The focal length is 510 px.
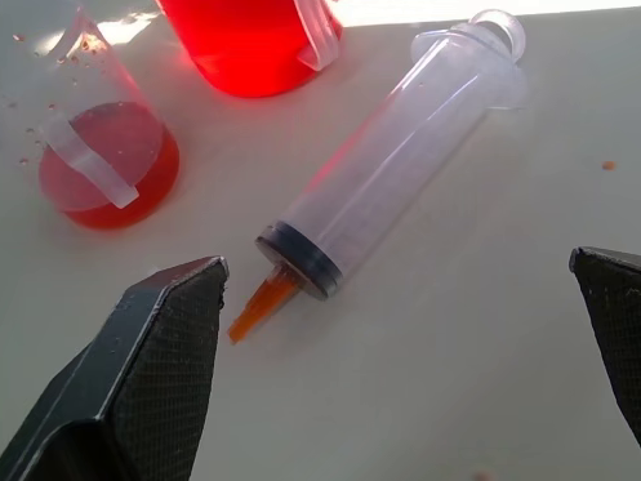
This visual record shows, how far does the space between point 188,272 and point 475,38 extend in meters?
0.202

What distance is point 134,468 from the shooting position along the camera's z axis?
0.062 m

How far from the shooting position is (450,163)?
0.235 meters

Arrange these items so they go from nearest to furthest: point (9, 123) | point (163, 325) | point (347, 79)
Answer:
point (163, 325), point (9, 123), point (347, 79)

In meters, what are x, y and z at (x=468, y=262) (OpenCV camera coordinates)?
(0.061, 0.009, 0.209)

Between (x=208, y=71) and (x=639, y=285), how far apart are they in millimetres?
236

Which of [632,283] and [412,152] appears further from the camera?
[412,152]

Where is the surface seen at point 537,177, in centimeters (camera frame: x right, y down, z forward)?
(9.6, -2.8, 22.2)

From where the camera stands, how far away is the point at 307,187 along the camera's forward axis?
0.223m

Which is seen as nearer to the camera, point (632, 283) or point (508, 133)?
point (632, 283)

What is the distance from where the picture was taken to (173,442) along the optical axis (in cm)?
7.1

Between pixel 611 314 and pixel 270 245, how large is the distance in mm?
137

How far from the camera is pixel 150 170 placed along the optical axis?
24.5 centimetres

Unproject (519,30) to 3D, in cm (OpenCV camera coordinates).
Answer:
(9.8, -10.4, 24.9)

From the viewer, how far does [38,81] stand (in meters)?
0.197

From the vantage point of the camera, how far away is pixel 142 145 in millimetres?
238

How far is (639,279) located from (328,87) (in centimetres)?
22.3

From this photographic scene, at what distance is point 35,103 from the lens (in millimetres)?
199

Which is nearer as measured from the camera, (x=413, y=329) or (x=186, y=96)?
(x=413, y=329)

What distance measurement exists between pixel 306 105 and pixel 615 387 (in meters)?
0.220

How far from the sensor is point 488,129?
0.787 feet

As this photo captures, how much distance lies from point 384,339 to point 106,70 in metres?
0.162

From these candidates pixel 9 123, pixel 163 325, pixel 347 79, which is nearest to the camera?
pixel 163 325
